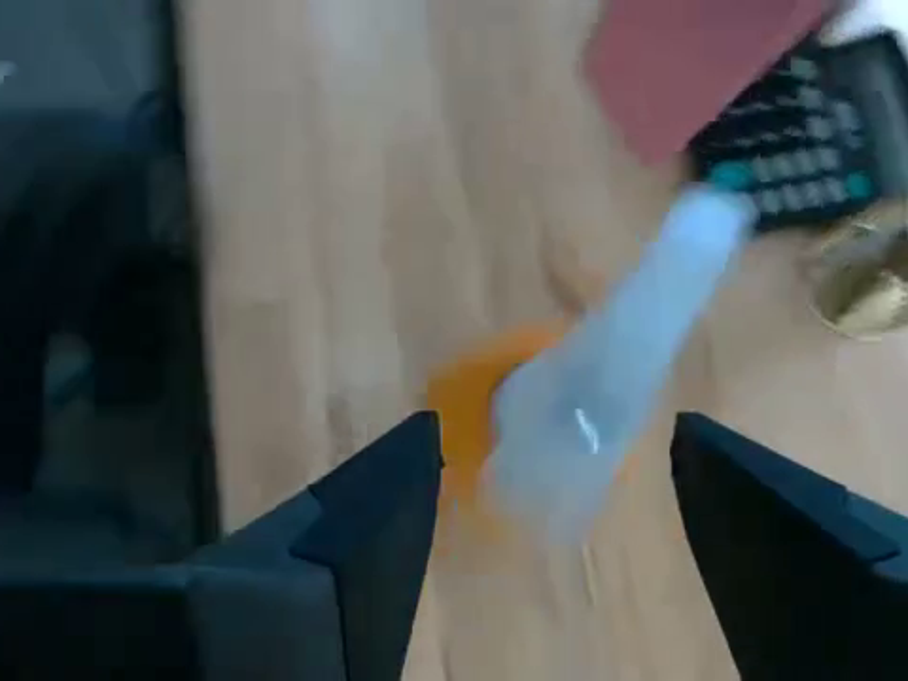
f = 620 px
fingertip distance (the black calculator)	370 millimeters.
